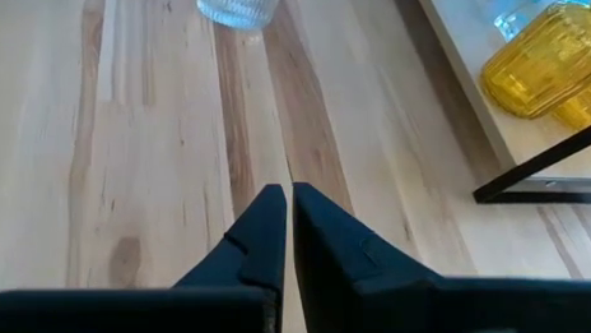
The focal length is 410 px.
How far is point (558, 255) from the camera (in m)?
0.325
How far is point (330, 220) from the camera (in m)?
0.081
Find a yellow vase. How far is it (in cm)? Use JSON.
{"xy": [564, 52], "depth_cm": 29.5}
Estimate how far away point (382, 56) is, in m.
0.397
